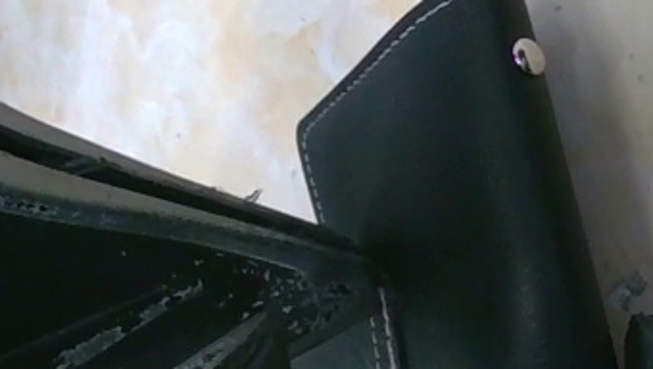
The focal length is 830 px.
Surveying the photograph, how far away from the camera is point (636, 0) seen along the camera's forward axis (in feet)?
0.472

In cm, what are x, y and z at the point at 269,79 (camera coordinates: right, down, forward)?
(-1.3, -2.7, 22.4)

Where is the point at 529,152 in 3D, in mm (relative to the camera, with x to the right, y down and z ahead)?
(34, -5, 137)

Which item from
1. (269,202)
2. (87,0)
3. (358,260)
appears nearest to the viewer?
(358,260)

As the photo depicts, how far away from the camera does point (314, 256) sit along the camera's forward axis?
0.156 m

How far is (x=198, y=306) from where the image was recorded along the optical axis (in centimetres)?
14.8

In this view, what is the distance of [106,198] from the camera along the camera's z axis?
138mm

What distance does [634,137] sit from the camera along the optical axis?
145 millimetres

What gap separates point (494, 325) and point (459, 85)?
4.2 cm

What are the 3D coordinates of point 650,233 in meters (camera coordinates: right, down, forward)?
(0.058, 0.009, 0.142)

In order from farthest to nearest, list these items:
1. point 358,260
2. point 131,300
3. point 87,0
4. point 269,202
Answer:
1. point 87,0
2. point 269,202
3. point 358,260
4. point 131,300

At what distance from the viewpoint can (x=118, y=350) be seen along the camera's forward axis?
14.3 cm

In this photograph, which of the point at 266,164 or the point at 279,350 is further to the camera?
the point at 266,164

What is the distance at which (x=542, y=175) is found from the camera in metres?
0.137

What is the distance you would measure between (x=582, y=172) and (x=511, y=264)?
0.095 ft

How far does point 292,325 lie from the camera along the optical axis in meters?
0.156

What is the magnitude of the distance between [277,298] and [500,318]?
4.1cm

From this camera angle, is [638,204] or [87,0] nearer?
[638,204]

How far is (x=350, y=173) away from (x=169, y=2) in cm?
10.9

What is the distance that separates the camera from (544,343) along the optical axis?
13.3 centimetres

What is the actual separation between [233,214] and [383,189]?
29mm

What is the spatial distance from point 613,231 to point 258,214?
68 mm
